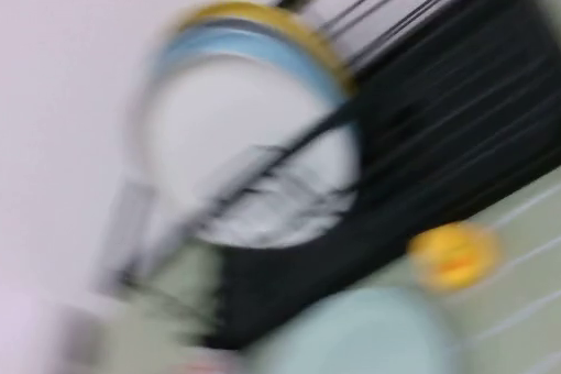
Prompt: open gripper how much for the yellow duck at (454, 255)? No need to be exact.
Response: ~44 millimeters

Prompt: Work out how far the yellow duck at (454, 255) is from the camera's viewpoint. No need to be exact.
Response: ~434 millimeters

